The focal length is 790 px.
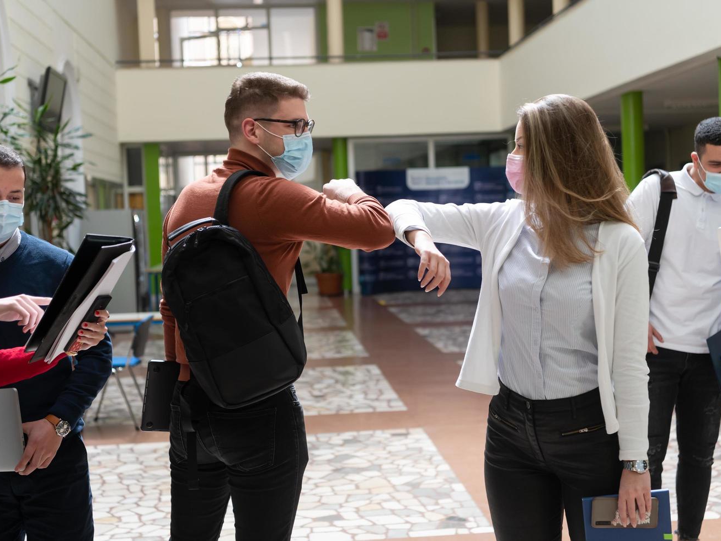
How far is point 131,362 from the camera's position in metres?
5.93

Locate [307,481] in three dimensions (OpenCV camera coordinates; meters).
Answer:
(-0.29, 1.17, 4.40)

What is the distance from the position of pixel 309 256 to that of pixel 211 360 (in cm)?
1536

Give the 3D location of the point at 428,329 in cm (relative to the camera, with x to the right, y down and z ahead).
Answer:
(88, 77, 1031)

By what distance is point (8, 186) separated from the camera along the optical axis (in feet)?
7.17

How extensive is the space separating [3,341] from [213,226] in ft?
2.65

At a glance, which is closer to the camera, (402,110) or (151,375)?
(151,375)

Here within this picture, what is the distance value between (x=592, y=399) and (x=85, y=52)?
11.8m

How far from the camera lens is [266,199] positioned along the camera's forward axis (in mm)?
1760

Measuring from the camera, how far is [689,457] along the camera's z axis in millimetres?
3002

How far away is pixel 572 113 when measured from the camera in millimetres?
1877

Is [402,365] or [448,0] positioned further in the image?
[448,0]

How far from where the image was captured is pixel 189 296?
68.4 inches

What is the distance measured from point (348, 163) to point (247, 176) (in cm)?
1396

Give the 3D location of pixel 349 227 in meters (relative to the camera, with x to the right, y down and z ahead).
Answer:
(-0.02, -0.10, 1.76)

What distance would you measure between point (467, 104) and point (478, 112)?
252 mm

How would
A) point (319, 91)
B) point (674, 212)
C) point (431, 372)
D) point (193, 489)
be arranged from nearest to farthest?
1. point (193, 489)
2. point (674, 212)
3. point (431, 372)
4. point (319, 91)

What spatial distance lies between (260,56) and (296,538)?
14.6 meters

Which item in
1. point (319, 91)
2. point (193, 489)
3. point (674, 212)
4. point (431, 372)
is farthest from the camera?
point (319, 91)

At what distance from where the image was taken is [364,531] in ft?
11.9

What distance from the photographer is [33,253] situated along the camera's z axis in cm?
222

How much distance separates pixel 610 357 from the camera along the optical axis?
1863 mm
